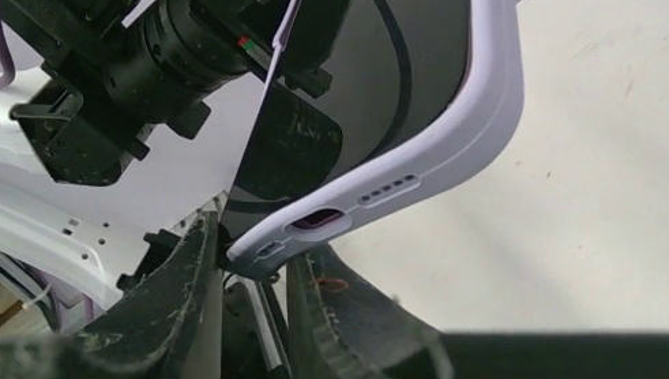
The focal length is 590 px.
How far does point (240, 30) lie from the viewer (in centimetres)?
22.8

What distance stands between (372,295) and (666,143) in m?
0.492

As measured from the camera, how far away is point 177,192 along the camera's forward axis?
0.822m

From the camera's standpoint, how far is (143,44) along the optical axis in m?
0.284

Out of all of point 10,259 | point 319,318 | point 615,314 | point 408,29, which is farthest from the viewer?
point 10,259

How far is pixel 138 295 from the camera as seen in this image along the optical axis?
91mm

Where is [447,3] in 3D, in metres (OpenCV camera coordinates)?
(0.021, -0.035, 0.113)

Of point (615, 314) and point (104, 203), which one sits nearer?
point (615, 314)

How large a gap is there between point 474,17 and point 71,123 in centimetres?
27.1

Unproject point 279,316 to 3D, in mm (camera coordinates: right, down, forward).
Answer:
(-55, 124, 582)

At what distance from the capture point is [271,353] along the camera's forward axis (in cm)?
55.0

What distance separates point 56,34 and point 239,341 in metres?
0.370

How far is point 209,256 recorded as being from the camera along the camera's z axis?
0.360ft

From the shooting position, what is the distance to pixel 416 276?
53.7 centimetres

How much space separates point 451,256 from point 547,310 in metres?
0.101

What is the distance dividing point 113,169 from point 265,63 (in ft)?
0.476

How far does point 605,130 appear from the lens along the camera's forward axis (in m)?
0.555

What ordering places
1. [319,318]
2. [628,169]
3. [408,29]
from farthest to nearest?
[628,169] → [408,29] → [319,318]

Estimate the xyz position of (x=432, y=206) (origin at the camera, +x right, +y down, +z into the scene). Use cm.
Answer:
(9.3, 1.6, 59.4)

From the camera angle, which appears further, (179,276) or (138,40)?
(138,40)

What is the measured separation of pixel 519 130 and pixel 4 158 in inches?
18.68

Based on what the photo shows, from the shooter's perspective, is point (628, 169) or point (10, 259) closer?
point (628, 169)

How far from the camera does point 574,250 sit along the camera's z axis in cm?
47.7
